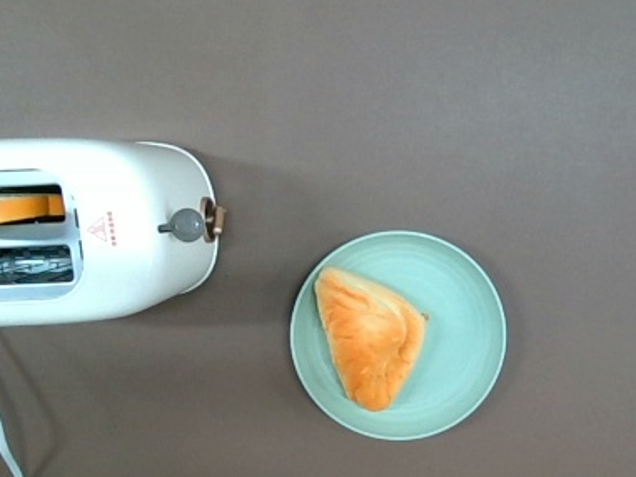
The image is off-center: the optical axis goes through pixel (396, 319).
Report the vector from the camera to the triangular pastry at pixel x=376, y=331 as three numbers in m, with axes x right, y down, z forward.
(-0.017, 0.010, 0.568)
